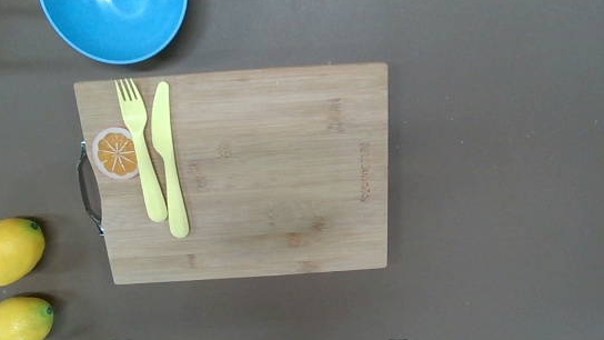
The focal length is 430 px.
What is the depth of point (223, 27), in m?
0.445
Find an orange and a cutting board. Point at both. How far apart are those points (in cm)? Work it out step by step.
Orange: pixel (113, 148), depth ≈ 46.1 cm
Cutting board: pixel (281, 146), depth ≈ 46.9 cm
Gap in the image plane ≈ 18.0 cm
Depth gap = 46.9 - 46.1 = 0.8 cm
Total distance = √(gap in the image plane² + depth gap²) = √(18.0² + 0.8²) = 18.0 cm
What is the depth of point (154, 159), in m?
0.466
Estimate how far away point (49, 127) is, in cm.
47.0
